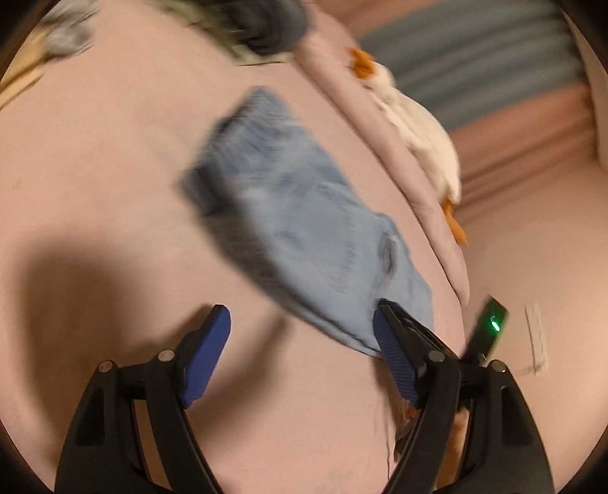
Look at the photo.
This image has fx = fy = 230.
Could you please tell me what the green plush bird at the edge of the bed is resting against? The plush bird is actually white with orange parts, and it is resting against the padded pink edge.
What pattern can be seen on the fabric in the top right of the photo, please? Broad bands of grey and peach
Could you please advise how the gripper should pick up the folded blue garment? Pinch a thick folded edge firmly and lift slowly so that it doesn't unfold.
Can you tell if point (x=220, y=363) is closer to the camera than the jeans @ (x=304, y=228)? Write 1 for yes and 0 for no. 1
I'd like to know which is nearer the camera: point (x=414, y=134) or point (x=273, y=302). point (x=273, y=302)
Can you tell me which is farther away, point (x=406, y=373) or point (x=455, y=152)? point (x=455, y=152)
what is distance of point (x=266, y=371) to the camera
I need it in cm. 12.6 centimeters
